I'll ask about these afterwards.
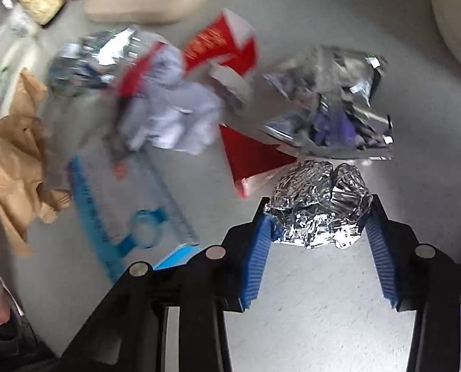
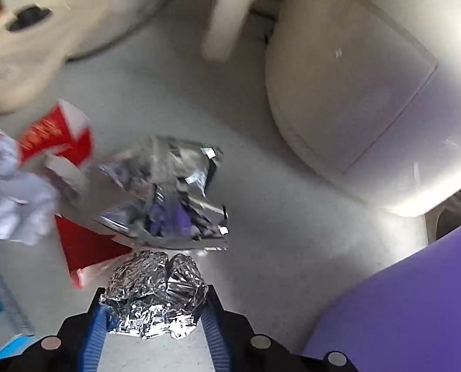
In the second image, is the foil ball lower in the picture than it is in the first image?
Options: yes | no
yes
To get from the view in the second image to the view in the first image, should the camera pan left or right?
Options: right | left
left
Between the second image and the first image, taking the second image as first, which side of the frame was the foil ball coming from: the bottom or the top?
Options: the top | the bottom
the bottom
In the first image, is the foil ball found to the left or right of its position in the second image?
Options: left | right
right
